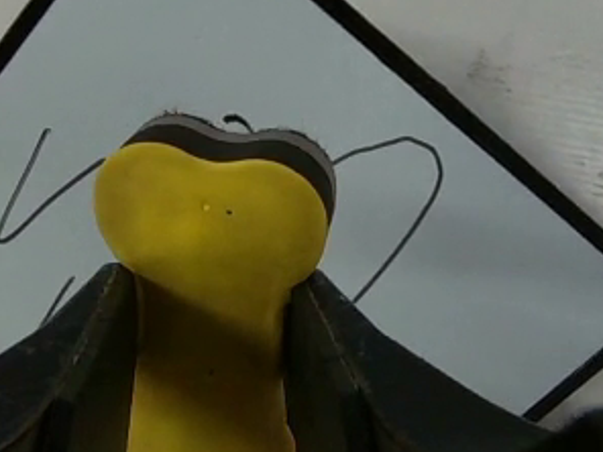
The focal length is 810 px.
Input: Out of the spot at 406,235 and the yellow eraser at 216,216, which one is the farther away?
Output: the spot at 406,235
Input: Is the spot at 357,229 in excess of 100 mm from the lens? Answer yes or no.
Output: yes
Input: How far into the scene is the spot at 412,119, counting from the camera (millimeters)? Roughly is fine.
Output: 233 mm
